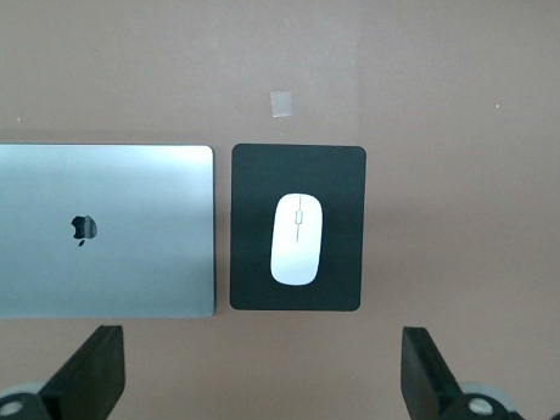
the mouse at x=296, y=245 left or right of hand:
Right.
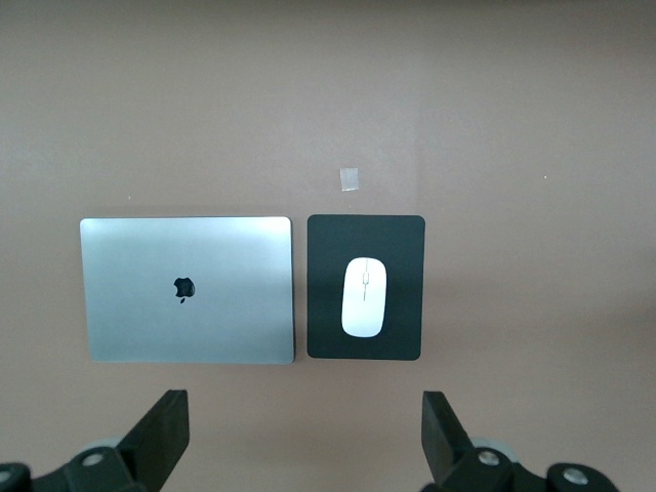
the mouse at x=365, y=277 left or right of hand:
Right.
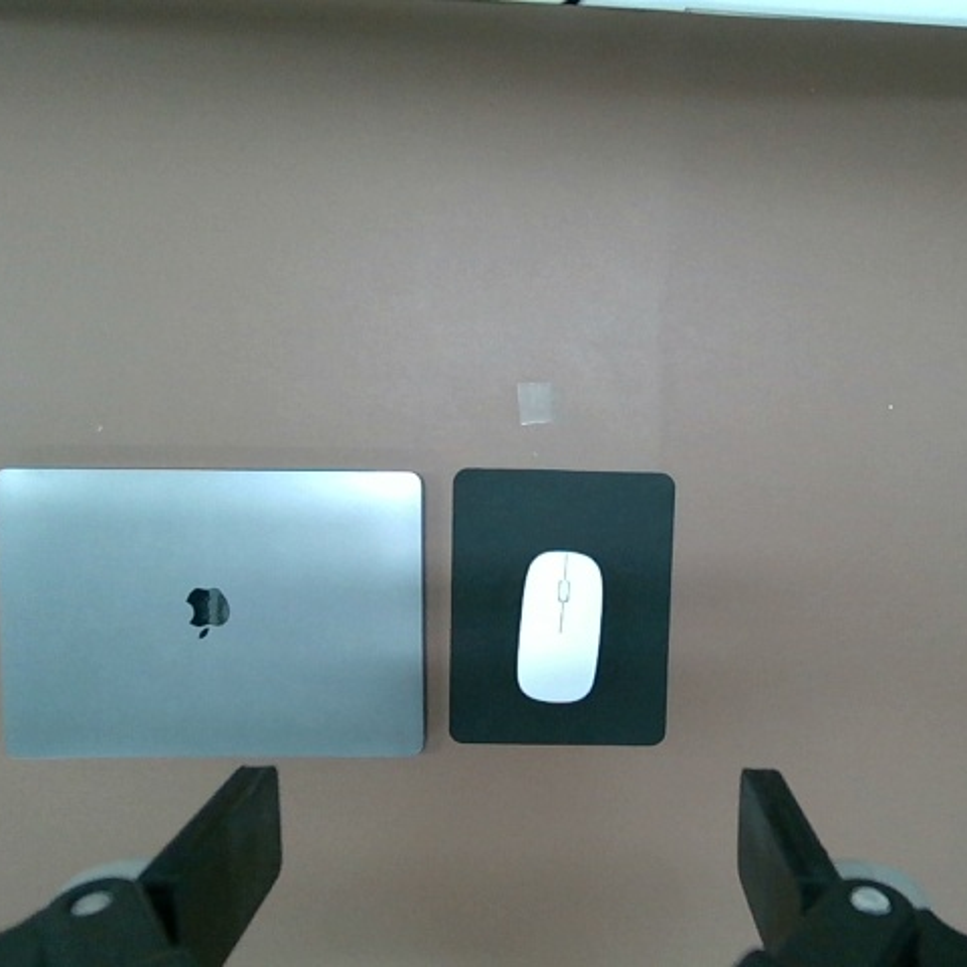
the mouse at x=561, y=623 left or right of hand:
Right.
